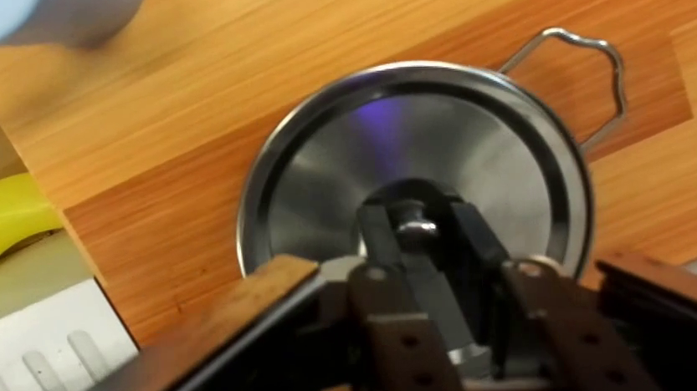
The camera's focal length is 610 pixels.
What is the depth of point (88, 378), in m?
0.23
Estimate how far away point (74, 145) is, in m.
0.20
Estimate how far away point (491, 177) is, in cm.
18.1
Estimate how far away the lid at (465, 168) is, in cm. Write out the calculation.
Real span ≈ 9.7 cm
Edges: (253, 167), (586, 169)
Apparent span = √((586 - 253)² + (169 - 167)²) = 333 px
Depth = focal length · real span / apparent span = 610 · 9.7 / 333 = 17.8 cm
